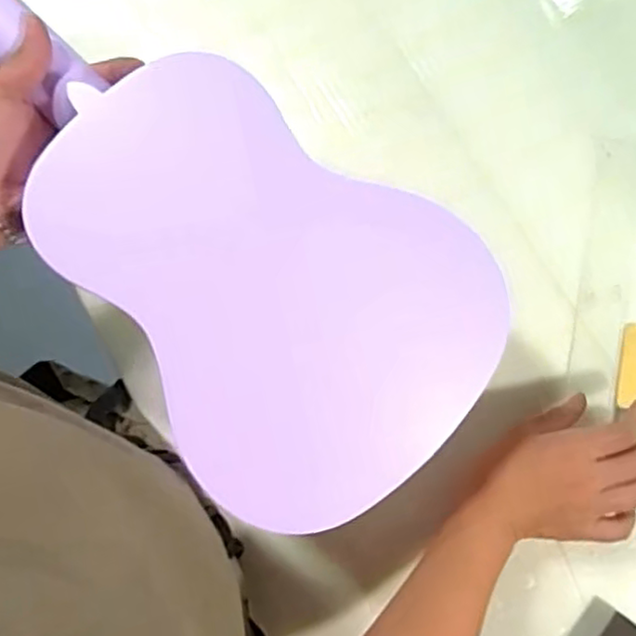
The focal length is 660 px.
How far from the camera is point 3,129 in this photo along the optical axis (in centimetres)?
40.4

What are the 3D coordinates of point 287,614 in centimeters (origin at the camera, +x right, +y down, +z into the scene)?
(-1.9, 20.7, 47.5)

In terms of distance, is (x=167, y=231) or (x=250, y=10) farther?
(x=250, y=10)

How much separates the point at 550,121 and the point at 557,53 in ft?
0.193

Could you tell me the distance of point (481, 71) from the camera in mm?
528

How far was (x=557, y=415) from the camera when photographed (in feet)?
1.508

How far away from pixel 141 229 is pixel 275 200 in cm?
7.5

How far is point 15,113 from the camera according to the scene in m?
0.407

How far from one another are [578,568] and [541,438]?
115 millimetres

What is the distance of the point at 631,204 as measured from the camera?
499 millimetres

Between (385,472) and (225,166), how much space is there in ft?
0.643

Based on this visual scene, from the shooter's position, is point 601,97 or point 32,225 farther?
point 601,97

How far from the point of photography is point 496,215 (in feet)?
1.695

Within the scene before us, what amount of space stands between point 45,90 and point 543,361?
384 mm

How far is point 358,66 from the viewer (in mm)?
545

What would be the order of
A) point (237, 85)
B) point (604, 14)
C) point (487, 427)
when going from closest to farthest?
point (237, 85)
point (487, 427)
point (604, 14)

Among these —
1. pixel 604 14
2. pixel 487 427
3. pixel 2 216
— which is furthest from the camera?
pixel 604 14

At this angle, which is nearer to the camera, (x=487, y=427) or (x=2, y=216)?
(x=2, y=216)

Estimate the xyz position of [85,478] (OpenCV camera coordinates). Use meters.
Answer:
(-0.082, 0.057, 0.251)

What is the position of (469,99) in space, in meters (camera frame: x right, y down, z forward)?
(0.125, -0.179, 0.527)

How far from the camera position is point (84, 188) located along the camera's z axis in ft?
1.234

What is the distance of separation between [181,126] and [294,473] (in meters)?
0.204

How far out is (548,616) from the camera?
46.5 cm
